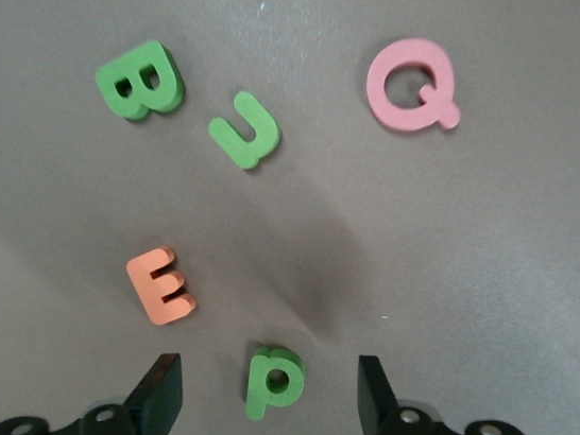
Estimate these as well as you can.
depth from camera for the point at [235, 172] 17.5 cm from the camera.
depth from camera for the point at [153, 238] 18.3 cm from the camera.
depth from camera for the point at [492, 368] 17.4 cm from the camera.
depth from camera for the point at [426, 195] 16.7 cm from the camera.
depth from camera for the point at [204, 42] 16.8 cm from the camera.
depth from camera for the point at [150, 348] 19.2 cm from the camera.
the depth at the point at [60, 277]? The depth is 19.1 cm.
